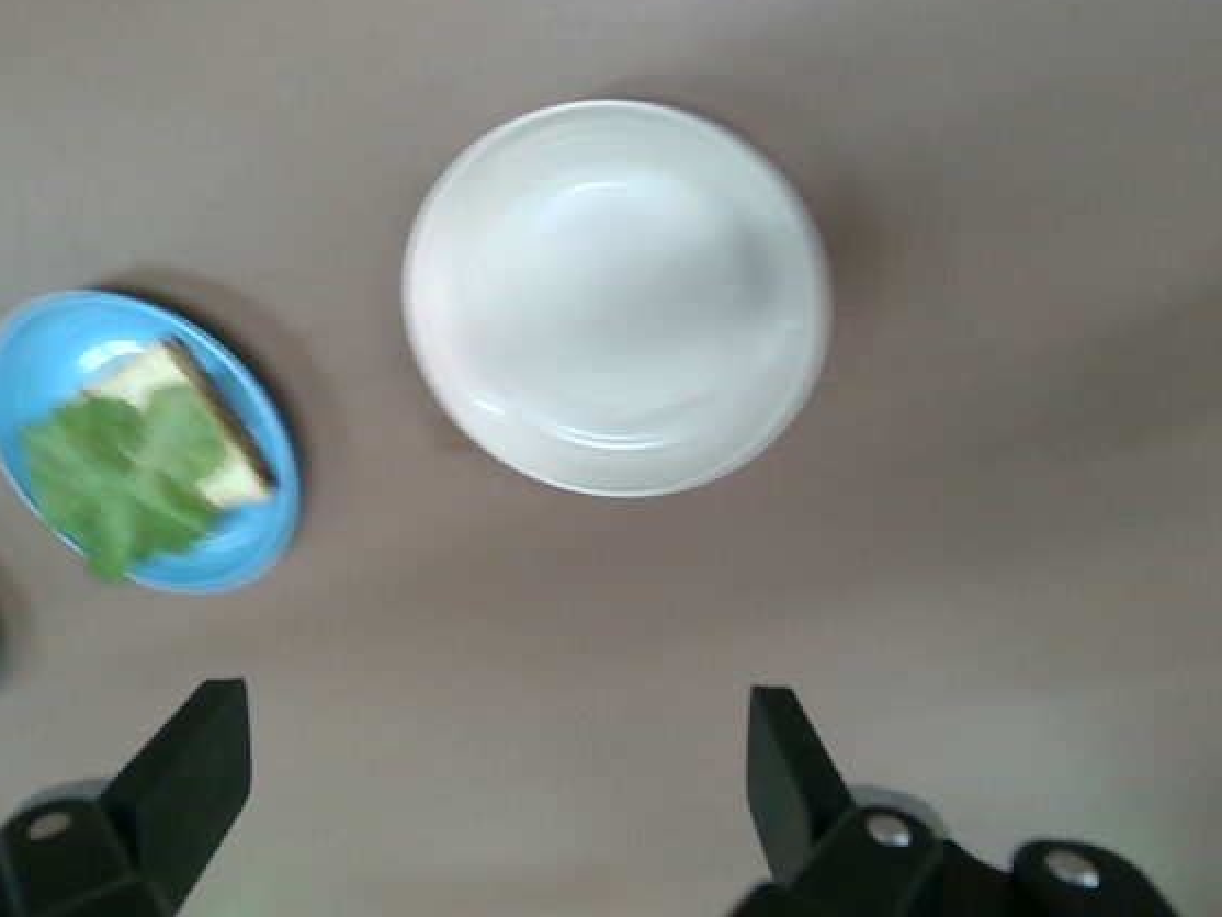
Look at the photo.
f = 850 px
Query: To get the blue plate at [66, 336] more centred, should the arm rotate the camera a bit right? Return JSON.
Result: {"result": "no"}
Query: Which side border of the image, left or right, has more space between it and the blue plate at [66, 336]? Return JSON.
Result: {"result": "right"}
